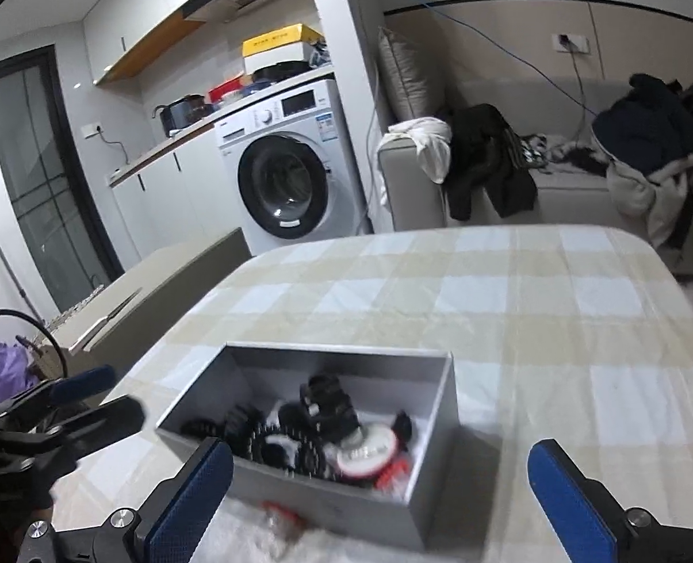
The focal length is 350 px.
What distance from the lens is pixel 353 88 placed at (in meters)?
1.228

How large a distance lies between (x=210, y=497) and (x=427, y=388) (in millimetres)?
160

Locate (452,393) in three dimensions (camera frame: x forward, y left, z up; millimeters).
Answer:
(195, -63, -66)

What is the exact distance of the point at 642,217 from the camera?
2.621 ft

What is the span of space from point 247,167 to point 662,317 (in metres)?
1.555

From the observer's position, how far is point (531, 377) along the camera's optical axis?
237 mm

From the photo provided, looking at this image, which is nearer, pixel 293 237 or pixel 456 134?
pixel 456 134

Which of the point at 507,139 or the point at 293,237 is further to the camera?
the point at 293,237

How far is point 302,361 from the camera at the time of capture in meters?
0.248

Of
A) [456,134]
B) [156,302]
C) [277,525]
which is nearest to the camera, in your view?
[277,525]

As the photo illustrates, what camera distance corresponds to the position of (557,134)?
1183 mm

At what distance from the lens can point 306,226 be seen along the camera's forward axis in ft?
4.889

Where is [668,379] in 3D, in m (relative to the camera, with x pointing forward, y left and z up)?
(0.181, -0.248, -0.064)

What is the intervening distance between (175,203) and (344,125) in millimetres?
1169

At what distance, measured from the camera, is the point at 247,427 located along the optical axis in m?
0.219

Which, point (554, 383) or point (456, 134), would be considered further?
point (456, 134)

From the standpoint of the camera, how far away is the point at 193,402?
0.238m

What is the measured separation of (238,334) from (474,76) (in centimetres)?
165.1

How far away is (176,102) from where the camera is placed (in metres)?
1.671

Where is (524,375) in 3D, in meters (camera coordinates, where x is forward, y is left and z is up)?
(0.241, -0.137, -0.070)

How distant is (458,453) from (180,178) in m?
2.026

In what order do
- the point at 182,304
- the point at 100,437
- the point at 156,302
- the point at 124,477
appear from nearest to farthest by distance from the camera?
the point at 100,437
the point at 124,477
the point at 156,302
the point at 182,304

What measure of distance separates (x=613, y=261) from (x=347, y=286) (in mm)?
343
